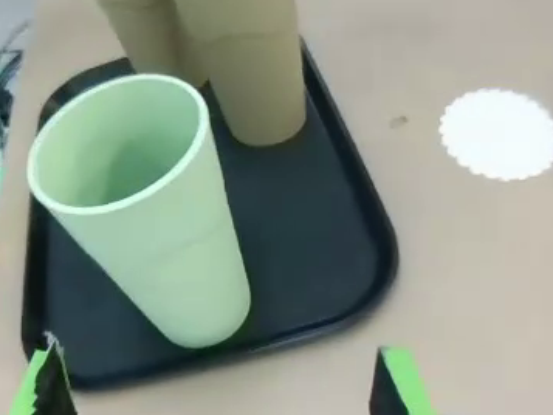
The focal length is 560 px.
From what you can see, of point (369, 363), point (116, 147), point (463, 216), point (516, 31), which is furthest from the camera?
point (516, 31)

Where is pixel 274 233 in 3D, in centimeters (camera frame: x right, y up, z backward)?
(-0.1, -1.8, -38.9)

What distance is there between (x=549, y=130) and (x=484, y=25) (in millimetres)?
147

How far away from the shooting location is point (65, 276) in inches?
15.51

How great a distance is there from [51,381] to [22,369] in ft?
0.90

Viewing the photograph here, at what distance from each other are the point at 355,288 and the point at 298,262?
4.3 cm

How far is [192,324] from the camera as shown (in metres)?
0.32

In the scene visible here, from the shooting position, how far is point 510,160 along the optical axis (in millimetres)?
395

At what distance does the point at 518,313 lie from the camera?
1.065 ft

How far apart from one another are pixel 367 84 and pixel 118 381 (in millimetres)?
311

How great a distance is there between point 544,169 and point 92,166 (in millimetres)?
314

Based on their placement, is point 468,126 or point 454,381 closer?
point 454,381

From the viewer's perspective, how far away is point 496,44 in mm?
480

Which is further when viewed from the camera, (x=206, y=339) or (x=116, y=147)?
(x=206, y=339)

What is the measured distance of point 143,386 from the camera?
1.102ft

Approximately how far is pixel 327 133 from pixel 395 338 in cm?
17.6

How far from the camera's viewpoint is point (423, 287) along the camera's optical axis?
348 millimetres

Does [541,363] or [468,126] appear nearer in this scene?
[541,363]

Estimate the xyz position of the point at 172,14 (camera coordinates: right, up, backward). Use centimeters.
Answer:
(-7.9, 15.1, -41.7)

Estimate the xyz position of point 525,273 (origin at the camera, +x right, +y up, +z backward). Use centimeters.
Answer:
(16.3, -4.2, -34.0)

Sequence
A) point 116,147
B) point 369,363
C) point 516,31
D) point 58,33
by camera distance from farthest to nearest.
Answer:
point 58,33 > point 516,31 > point 369,363 > point 116,147

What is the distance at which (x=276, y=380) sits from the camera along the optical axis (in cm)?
32.6

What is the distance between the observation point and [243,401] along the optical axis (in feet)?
1.05
